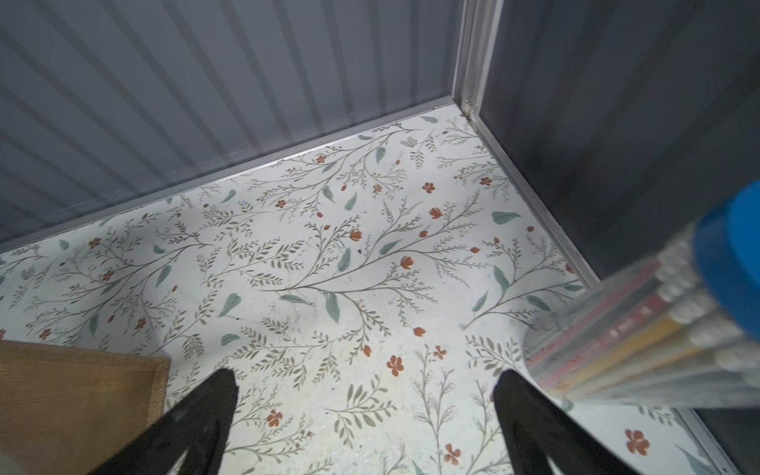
Query: would 0.2 meters of forward travel leave the gripper short of the tote bag at x=82, y=395
A: No
B: Yes
Result: A
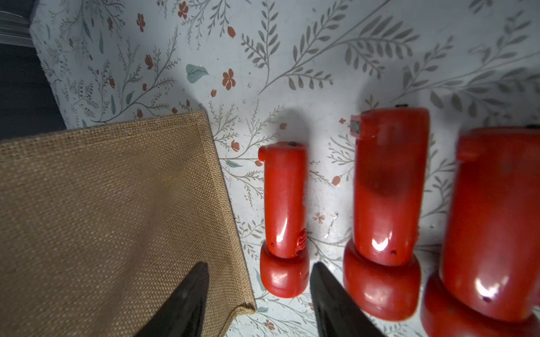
Query: would 0.024 meters of forward travel leave the gripper short of the red flashlight at x=284, y=204
A: No
B: Yes
Result: B
